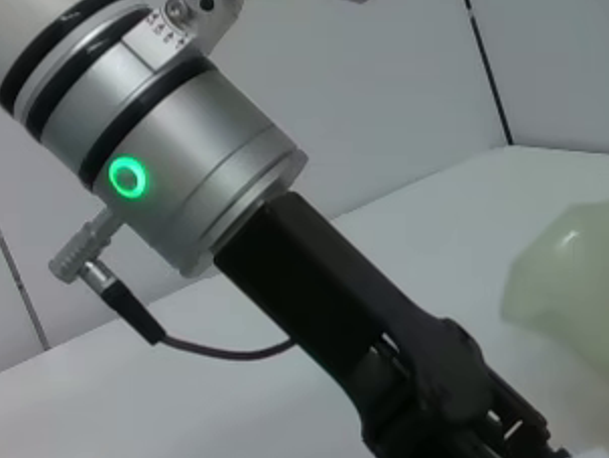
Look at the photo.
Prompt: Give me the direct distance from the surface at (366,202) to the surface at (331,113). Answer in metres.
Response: 0.078

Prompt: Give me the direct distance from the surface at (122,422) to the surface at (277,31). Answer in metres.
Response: 0.349

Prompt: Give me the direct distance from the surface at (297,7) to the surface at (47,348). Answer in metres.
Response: 0.309

